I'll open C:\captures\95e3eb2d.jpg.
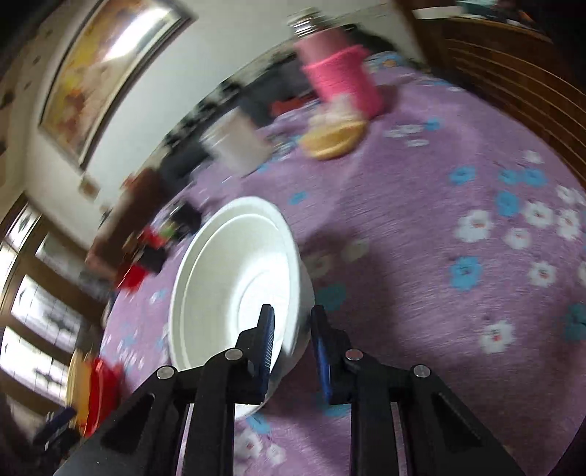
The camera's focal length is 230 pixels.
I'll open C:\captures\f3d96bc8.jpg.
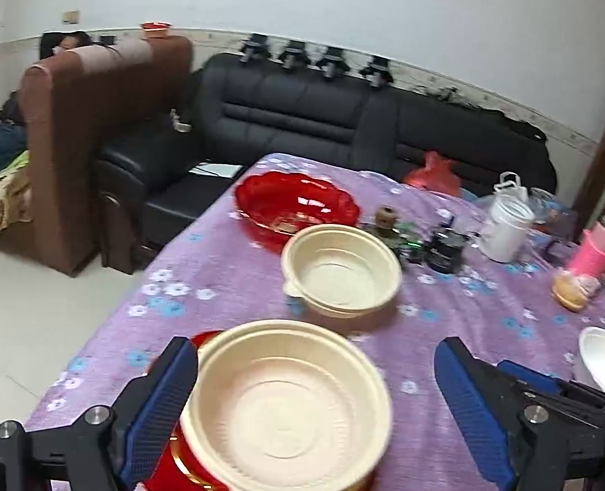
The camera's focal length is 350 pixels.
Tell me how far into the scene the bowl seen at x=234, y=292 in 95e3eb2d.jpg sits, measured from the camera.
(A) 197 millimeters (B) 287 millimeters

(A) 197 millimeters

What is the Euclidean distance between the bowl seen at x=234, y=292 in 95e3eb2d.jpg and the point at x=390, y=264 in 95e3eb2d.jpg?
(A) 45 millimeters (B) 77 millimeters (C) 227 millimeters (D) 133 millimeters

(D) 133 millimeters

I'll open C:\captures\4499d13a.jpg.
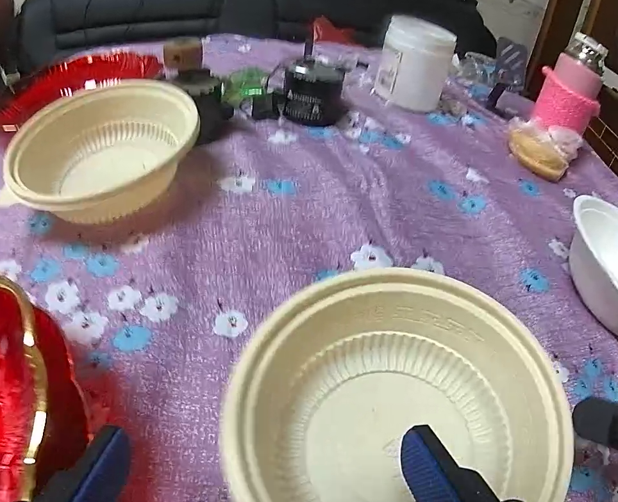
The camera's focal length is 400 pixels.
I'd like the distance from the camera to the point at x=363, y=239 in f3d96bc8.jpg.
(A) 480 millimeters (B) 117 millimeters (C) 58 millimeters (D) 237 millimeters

(A) 480 millimeters

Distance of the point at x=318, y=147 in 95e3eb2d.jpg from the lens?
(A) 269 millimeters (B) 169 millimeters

(A) 269 millimeters

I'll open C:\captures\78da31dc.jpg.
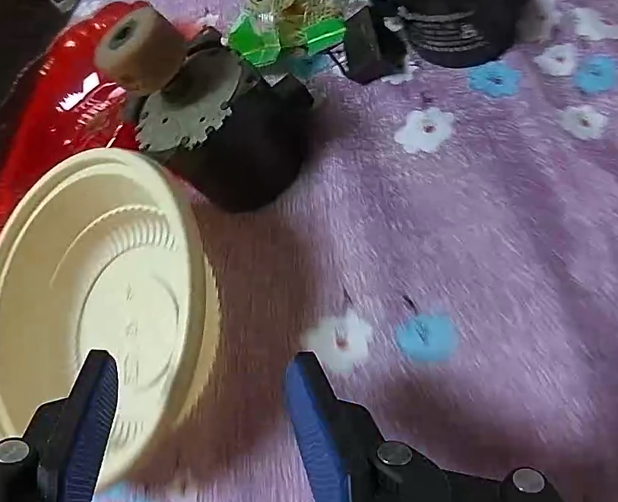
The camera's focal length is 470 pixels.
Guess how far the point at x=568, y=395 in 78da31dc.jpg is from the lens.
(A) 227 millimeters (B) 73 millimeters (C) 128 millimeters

(C) 128 millimeters

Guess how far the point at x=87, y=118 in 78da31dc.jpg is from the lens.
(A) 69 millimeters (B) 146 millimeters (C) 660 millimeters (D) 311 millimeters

(D) 311 millimeters

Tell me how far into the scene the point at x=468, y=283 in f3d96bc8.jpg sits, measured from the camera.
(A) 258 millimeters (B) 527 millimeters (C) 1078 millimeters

(B) 527 millimeters

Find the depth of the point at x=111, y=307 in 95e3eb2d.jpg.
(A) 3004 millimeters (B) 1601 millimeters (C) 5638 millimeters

(B) 1601 millimeters

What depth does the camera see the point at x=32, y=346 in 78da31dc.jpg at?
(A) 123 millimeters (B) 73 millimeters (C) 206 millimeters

(C) 206 millimeters

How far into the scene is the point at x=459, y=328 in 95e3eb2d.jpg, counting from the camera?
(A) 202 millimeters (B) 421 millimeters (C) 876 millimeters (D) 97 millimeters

(D) 97 millimeters

